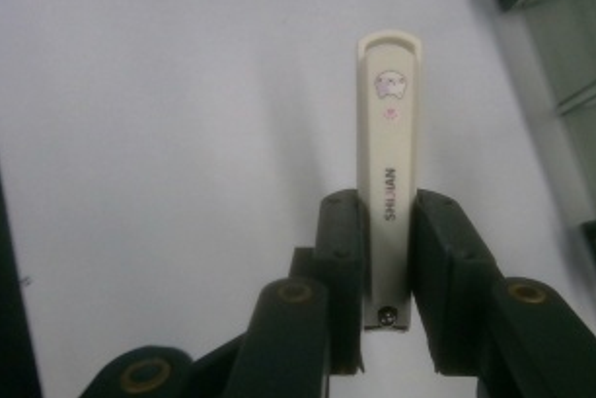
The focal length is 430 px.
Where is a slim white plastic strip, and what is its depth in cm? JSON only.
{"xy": [388, 47], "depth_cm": 7.8}
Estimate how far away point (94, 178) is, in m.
0.157
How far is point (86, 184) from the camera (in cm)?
15.7
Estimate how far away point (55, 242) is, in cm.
15.4
